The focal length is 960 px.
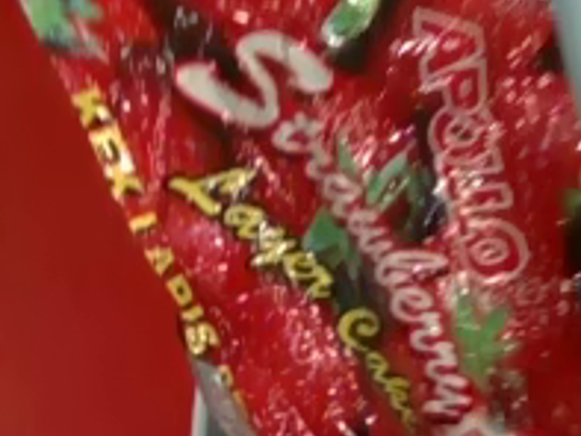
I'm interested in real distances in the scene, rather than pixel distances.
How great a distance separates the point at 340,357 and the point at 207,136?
2.5 cm

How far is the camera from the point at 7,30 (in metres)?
0.124

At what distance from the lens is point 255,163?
93mm

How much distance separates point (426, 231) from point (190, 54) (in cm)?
2.8

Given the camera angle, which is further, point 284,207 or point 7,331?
point 7,331

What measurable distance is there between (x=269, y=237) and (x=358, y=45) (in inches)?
0.82

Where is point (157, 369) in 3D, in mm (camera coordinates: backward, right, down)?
(-124, -16, 19)

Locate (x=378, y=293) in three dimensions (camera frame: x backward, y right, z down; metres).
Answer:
(-0.092, 0.009, 0.007)

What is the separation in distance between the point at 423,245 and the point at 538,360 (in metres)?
0.016

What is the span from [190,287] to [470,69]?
0.115 feet

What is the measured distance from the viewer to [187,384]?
0.125m

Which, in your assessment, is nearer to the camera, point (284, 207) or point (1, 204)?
point (284, 207)

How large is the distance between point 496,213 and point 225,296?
2.8cm

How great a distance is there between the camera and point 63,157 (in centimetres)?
12.4

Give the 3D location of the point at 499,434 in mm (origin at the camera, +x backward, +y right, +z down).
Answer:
(-92, 20, 21)

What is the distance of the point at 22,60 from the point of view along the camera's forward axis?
12.4 centimetres

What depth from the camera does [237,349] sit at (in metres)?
0.093

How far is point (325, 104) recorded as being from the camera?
9.3 centimetres

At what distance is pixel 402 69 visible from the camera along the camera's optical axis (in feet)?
0.309

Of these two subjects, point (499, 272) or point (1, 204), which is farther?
point (1, 204)

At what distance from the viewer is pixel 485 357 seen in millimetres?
92
